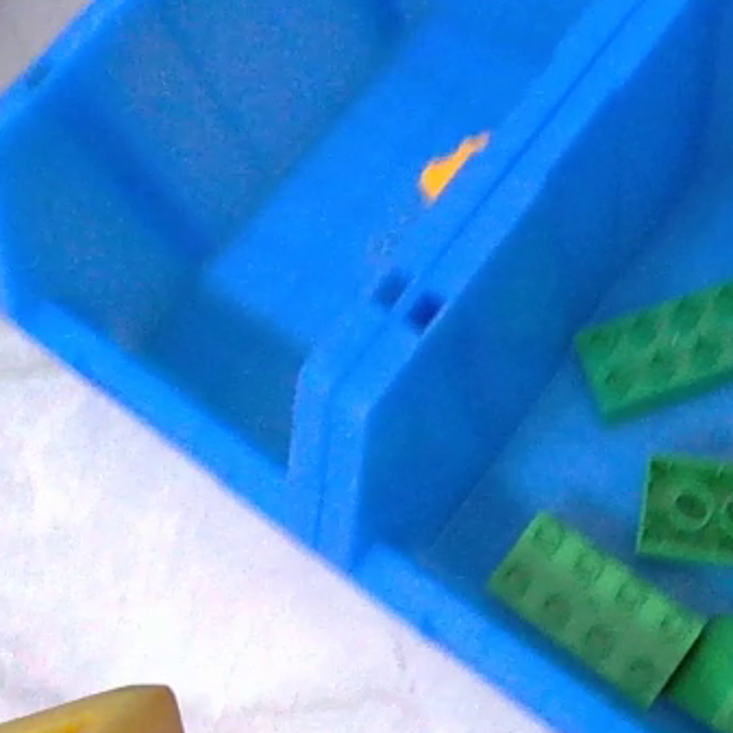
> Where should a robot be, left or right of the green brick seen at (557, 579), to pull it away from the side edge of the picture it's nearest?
left
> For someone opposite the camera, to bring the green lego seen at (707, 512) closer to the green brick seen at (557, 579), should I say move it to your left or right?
right
